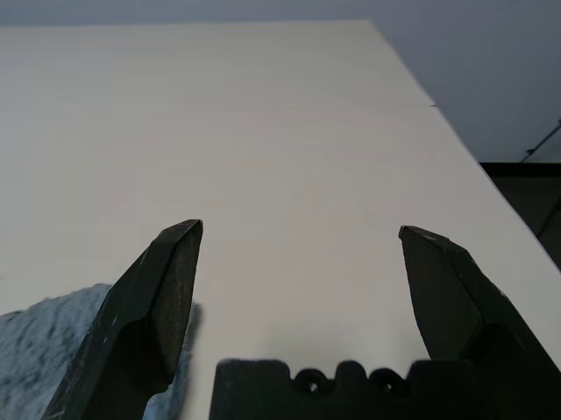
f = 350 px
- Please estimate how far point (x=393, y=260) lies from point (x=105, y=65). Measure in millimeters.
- 550 mm or so.
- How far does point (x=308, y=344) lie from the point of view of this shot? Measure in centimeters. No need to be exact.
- 20 cm, roughly.
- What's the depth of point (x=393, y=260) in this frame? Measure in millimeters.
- Somewhere near 245 mm.
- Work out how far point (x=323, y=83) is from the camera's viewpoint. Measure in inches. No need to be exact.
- Somewhere near 18 in.
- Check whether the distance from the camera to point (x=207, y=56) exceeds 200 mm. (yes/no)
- yes
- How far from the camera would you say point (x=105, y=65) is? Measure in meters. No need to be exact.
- Around 0.56 m.
